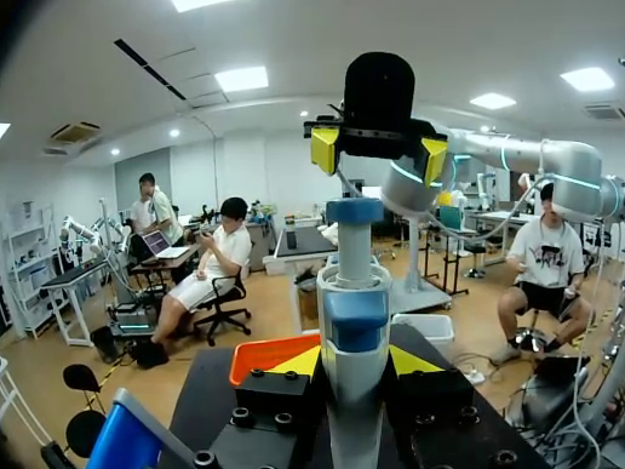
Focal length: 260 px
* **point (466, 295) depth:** 240.0 centimetres
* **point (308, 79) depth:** 288.1 centimetres
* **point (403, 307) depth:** 214.5 centimetres
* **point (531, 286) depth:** 122.9 centimetres
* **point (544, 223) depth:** 109.8 centimetres
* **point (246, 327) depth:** 215.6 centimetres
